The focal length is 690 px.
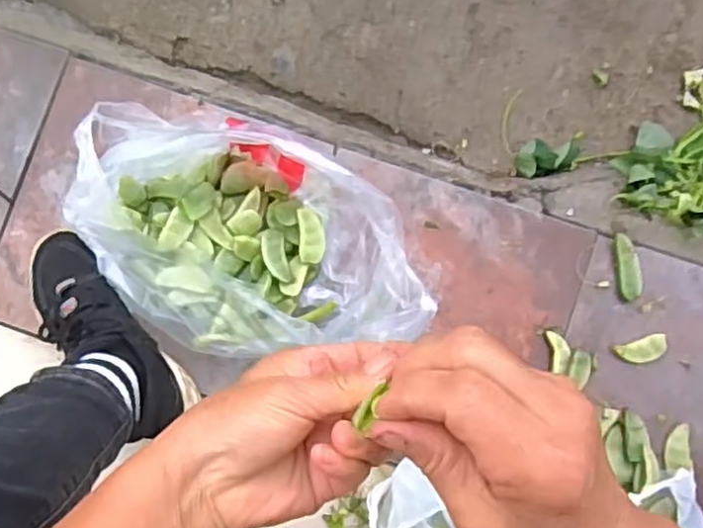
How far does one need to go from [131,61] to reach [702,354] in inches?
27.21

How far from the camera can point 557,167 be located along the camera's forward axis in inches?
33.37

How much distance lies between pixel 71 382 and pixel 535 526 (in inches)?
15.56

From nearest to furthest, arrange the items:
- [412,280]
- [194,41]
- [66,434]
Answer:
[66,434] → [412,280] → [194,41]

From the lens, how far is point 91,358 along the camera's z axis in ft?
1.86

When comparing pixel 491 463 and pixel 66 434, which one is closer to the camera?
pixel 491 463

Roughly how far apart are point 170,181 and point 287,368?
0.41m

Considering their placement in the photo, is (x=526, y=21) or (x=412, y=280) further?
(x=526, y=21)

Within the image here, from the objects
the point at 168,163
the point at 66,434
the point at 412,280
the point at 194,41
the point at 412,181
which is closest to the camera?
the point at 66,434

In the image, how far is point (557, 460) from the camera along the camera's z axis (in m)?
0.23

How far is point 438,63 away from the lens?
34.78 inches

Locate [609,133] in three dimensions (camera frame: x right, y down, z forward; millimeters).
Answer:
(296, -145, 885)

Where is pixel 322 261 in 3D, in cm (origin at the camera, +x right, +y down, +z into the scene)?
(-3.2, 0.0, 70.3)

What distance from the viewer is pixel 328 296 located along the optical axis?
690 mm

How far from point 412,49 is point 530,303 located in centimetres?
34.5

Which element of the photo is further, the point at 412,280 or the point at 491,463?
the point at 412,280

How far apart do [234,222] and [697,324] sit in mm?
486

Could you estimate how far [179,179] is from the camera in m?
0.68

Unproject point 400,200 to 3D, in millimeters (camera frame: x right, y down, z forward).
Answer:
(48, -62, 750)

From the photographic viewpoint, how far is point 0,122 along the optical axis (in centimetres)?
71.7

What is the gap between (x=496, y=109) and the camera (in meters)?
0.88

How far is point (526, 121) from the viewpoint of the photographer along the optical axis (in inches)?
34.74

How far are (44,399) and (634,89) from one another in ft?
2.48
